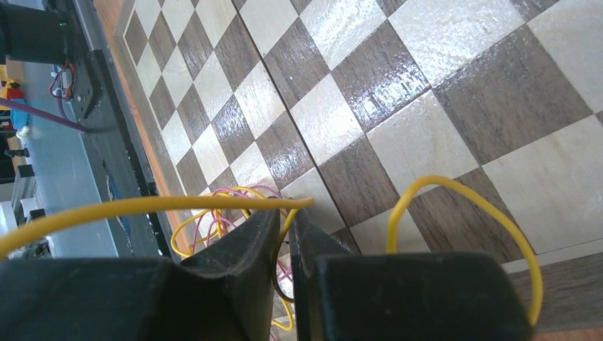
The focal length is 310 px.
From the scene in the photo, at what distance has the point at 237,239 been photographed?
0.091 m

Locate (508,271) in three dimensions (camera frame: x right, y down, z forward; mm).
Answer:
(67, 33, 97)

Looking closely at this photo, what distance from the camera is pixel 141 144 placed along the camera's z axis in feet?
1.100

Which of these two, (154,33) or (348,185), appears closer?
(348,185)

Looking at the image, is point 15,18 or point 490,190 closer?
point 490,190

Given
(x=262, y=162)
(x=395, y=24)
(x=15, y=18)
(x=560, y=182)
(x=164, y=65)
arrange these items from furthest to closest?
(x=15, y=18), (x=164, y=65), (x=262, y=162), (x=395, y=24), (x=560, y=182)

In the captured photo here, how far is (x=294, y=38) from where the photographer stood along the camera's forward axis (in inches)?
5.44

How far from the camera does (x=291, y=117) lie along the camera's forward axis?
14.6 cm

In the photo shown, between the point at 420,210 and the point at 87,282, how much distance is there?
0.105 metres

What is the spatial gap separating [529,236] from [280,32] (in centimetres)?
12.6

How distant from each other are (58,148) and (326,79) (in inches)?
22.71

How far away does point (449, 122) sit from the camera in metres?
0.102

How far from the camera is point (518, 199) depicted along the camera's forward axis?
0.304ft

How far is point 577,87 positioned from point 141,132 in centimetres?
33.6

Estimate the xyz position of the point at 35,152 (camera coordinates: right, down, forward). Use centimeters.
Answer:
(-56.9, -3.6, 65.4)

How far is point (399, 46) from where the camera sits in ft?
0.357

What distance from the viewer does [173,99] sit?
0.216 m
